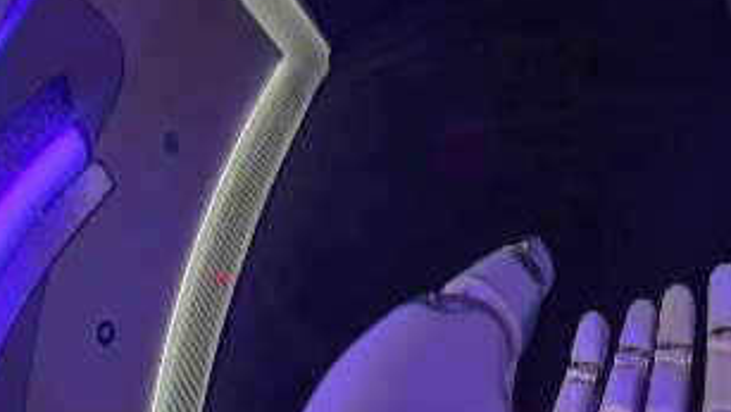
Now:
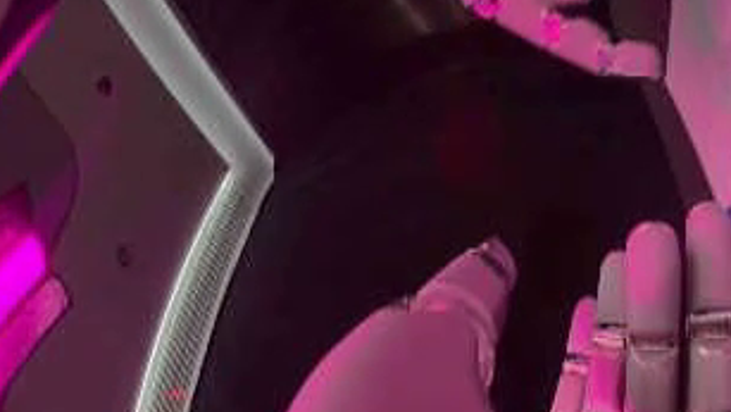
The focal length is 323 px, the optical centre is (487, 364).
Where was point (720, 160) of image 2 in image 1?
out of view
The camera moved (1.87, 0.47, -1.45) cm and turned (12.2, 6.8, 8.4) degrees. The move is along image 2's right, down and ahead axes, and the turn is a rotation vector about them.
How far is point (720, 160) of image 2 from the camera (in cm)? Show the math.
Match in image 1: out of view, so can't triangulate
Estimated depth ≈ 23.4 cm
